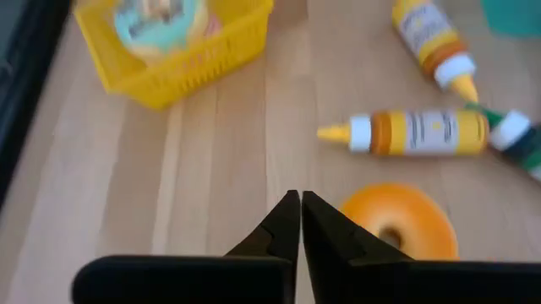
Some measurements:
> Please work out how wide the orange doughnut at pixel (390, 208) is. Use m. A rough figure will do. Answer in JSON.
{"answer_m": 0.04}
> What is the distance between the camera and the yellow candy-colour bottle at pixel (425, 29) (m)? A rough figure will do. Answer in JSON.
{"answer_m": 0.23}
